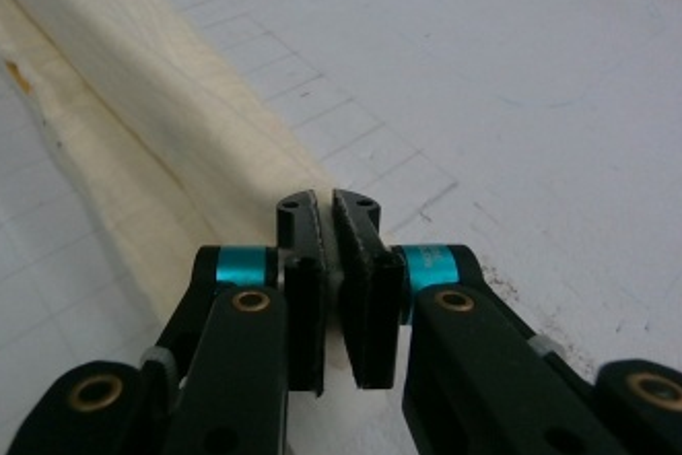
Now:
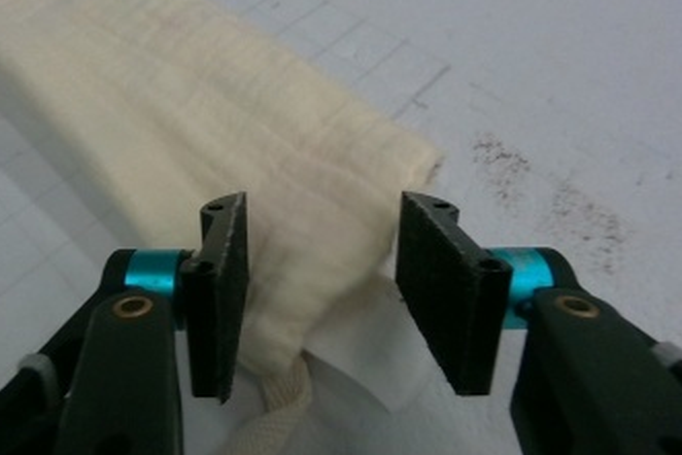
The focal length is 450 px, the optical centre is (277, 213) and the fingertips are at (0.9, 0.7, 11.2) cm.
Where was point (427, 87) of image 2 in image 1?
[434, 200]
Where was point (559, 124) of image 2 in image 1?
[551, 258]
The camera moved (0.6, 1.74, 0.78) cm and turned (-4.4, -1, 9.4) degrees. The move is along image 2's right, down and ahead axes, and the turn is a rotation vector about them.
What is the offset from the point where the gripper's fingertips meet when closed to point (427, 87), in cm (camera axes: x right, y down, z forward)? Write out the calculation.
Match in image 1: (434, 200)
Lens distortion: small
With the camera's turn undone = (434, 200) rotated by (4.4, 1, -9.4) degrees = (437, 139)
Shift in y = 139 - 87 = 52 px
Pixels from centre = 139 - 213 = -74 px
Depth = (focal length · move down - pixels from centre · move ahead) / shift = (450 · 1.74 - (-74) · 0.78) / 52 = (783 - (-57.72)) / 52 = 840.72 / 52 = 16.2 cm
Right of the camera = (x - centre x) · depth / focal length = (427 - 277) · 16.2 / 450 = 5.4 cm
Down from the camera = (y - centre y) · depth / focal length = (87 - 213) · 16.2 / 450 = -4.5 cm
From the fingertips = (right, down, depth) - fingertips = (5.4, -4.5, 16.2) - (0.9, 0.7, 11.2) = (4.5, -5.2, 5.0) cm
Would the fingertips close on that exact spot? no
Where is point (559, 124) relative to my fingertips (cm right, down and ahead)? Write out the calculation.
Match in image 1: (551, 258)
Lens distortion: small
With the camera's turn undone = (551, 258) rotated by (4.4, 1, -9.4) degrees = (562, 177)
Shift in y = 177 - 124 = 53 px
Pixels from centre = 177 - 213 = -36 px
Depth = (focal length · move down - pixels from centre · move ahead) / shift = (450 · 1.74 - (-36) · 0.78) / 53 = (783 - (-28.08)) / 53 = 811.08 / 53 = 15.3 cm
Right of the camera = (x - centre x) · depth / focal length = (559 - 277) · 15.3 / 450 = 9.6 cm
Down from the camera = (y - centre y) · depth / focal length = (124 - 213) · 15.3 / 450 = -3.0 cm
From the fingertips = (right, down, depth) - fingertips = (9.6, -3.0, 15.3) - (0.9, 0.7, 11.2) = (8.7, -3.7, 4.1) cm
Would the fingertips close on that exact spot? no
